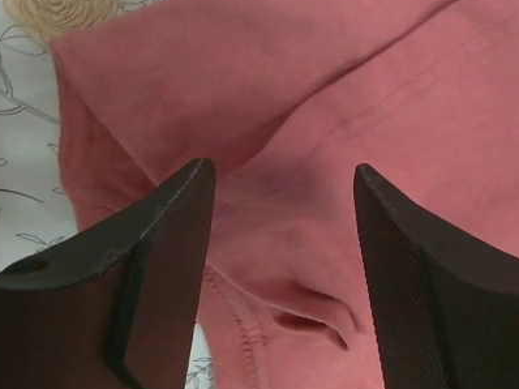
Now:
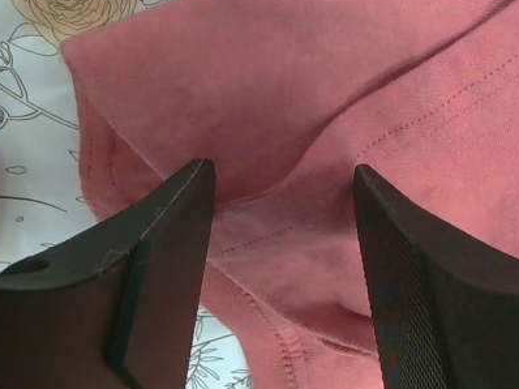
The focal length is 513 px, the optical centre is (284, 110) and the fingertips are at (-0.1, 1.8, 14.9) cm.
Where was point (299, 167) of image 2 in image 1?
[260, 155]
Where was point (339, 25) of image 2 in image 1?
[295, 29]
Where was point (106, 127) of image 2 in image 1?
[86, 118]
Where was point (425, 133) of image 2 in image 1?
[369, 125]
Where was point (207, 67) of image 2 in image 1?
[181, 62]
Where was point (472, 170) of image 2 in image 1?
[410, 159]
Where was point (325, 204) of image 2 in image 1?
[286, 189]
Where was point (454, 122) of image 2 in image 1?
[393, 115]
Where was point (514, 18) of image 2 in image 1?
[440, 26]
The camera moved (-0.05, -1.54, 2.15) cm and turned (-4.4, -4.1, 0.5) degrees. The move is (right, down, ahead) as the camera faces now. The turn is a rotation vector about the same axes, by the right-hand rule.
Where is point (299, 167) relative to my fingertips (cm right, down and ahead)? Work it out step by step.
Same point in image 1: (260, 155)
Lens distortion: small
Corrected for the turn = (260, 155) rotated by (4.4, 4.1, -0.5) degrees = (297, 116)
Disparity in y = 116 - 167 = -51 px
Pixels from centre = 116 - 110 = 6 px
Depth = (focal length * move down - pixels from centre * move ahead) / disparity = (513 * (-1.54) - 6 * 2.15) / (-51) = (-790.02 - 12.9) / (-51) = -802.92 / (-51) = 15.7 cm
Right of the camera = (x - centre x) * depth / focal length = (299 - 284) * 15.7 / 513 = 0.5 cm
Down from the camera = (y - centre y) * depth / focal length = (167 - 110) * 15.7 / 513 = 1.7 cm
From the fingertips = (right, down, depth) - fingertips = (0.5, 1.7, 15.7) - (-0.1, 1.8, 14.9) = (0.6, -0.1, 0.8) cm
Would closing now pinch that exact spot? maybe
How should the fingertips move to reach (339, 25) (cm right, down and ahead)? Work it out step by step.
Same point in image 1: (295, 29)
Lens distortion: small
Corrected for the turn = (295, 29) rotated by (4.4, 4.1, -0.5) degrees = (331, -13)
Disparity in y = -13 - 25 = -38 px
Pixels from centre = -13 - 110 = -123 px
Depth = (focal length * move down - pixels from centre * move ahead) / disparity = (513 * (-1.54) - (-123) * 2.15) / (-38) = (-790.02 - (-264.45)) / (-38) = -525.57 / (-38) = 13.8 cm
Right of the camera = (x - centre x) * depth / focal length = (339 - 284) * 13.8 / 513 = 1.5 cm
Down from the camera = (y - centre y) * depth / focal length = (25 - 110) * 13.8 / 513 = -2.3 cm
From the fingertips = (right, down, depth) - fingertips = (1.5, -2.3, 13.8) - (-0.1, 1.8, 14.9) = (1.6, -4.1, -1.1) cm
Would closing now pinch that exact spot? no
